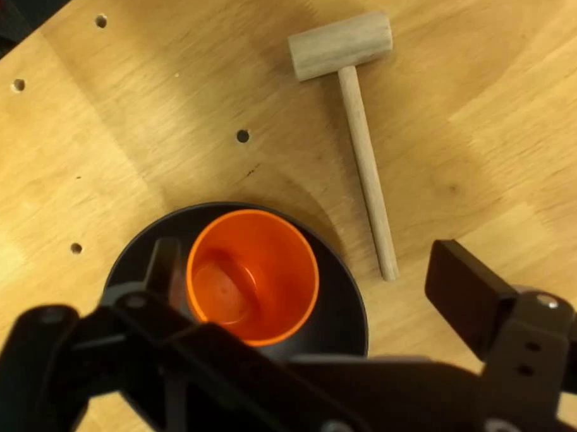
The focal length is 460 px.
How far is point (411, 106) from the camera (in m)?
0.318
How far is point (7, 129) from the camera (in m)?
0.363
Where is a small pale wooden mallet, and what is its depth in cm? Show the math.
Position in the image: (329, 48)
Edges: (336, 23), (395, 279)
Size in pixels = √((395 − 336)² + (279 − 23)²) = 263 px
Real size ≈ 17.9 cm
Depth = focal length × real size ÷ size in pixels = 460 × 17.9 ÷ 263 = 31.3 cm
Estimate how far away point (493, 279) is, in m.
0.128
